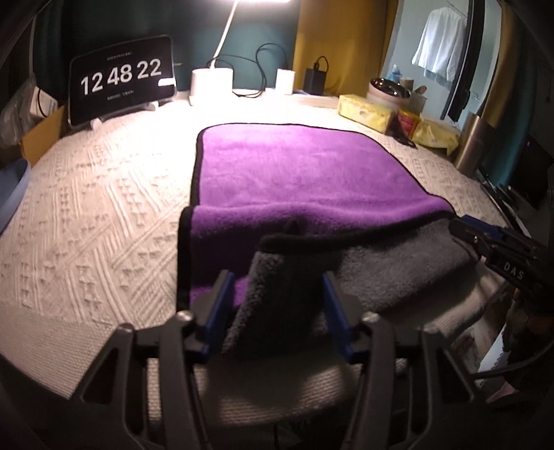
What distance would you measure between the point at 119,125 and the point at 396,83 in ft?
2.230

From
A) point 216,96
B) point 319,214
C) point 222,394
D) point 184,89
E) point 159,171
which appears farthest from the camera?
point 184,89

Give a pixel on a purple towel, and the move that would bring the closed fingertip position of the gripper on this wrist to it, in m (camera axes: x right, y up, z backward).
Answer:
(294, 165), offset (0.021, 0.099, -0.098)

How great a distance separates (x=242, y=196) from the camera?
0.182 metres

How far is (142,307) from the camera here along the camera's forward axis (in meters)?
0.105

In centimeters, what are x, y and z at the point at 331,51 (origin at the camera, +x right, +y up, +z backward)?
(14.5, 45.1, -40.6)

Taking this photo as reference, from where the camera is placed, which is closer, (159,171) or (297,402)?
(297,402)

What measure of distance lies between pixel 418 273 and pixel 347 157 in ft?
0.616

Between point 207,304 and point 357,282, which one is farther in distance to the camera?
point 357,282

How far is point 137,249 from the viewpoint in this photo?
0.433 feet

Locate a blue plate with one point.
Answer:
(10, 194)

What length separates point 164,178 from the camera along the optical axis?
0.629 feet

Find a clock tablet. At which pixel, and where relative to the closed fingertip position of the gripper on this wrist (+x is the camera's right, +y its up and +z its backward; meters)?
[121, 79], offset (-0.320, 0.334, -0.143)

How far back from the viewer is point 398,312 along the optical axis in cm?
12.1

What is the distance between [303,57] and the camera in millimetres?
424

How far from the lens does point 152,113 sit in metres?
0.322

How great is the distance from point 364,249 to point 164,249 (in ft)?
0.464

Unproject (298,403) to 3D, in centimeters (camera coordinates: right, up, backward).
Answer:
(1.2, -9.5, -8.3)

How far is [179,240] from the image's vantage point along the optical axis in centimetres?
12.0

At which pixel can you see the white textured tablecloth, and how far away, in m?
(96, 215), 0.144 m
